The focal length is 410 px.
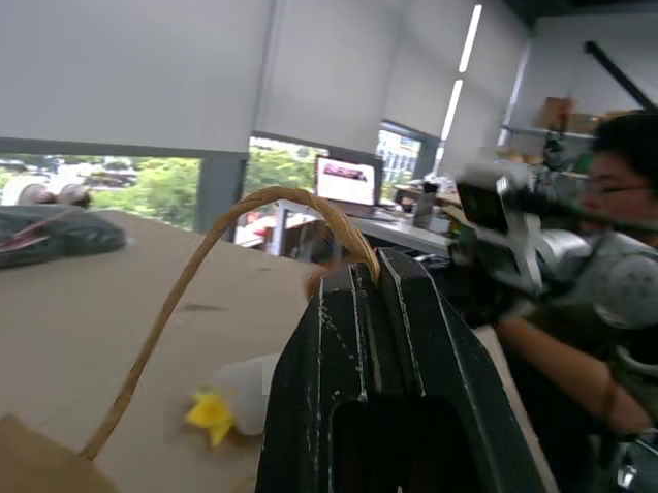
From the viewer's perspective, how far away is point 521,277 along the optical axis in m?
0.27

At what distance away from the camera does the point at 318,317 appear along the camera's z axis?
0.07 m

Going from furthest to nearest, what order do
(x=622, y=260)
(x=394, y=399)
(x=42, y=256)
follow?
1. (x=42, y=256)
2. (x=622, y=260)
3. (x=394, y=399)

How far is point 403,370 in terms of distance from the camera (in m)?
0.06

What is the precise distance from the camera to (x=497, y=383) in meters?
0.06

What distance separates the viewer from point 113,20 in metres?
0.87

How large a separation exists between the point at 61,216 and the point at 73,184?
1.559 feet

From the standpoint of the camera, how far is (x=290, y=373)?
6.3cm

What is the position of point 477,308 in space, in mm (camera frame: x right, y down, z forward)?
(104, 44, 285)

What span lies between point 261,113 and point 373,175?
49.4 centimetres

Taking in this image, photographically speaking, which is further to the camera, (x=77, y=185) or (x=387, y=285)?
(x=77, y=185)

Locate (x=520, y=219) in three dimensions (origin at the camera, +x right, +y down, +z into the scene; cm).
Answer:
(12.2, -1.7, 25.9)

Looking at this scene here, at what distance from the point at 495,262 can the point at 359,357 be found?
9.63 inches

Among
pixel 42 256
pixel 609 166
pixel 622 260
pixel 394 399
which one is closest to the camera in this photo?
pixel 394 399

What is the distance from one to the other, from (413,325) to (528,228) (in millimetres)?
230

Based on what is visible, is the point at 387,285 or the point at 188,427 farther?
the point at 188,427

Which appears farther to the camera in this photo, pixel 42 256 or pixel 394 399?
pixel 42 256

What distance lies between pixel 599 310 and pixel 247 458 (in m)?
0.29

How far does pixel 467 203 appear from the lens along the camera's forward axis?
277 millimetres

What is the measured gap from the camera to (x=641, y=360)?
28.9 cm

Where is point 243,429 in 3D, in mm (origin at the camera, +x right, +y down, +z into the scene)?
(-63, 136, 300)

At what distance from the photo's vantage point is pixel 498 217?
263 millimetres

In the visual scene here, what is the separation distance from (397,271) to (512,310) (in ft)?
0.79
